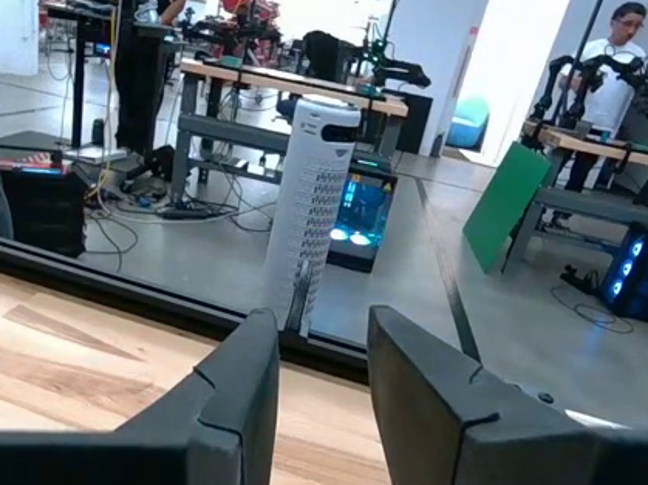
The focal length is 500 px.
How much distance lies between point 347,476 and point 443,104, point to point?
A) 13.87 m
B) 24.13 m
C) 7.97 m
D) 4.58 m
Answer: D
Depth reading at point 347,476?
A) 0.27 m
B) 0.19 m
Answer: A
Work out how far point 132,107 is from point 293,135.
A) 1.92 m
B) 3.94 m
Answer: A
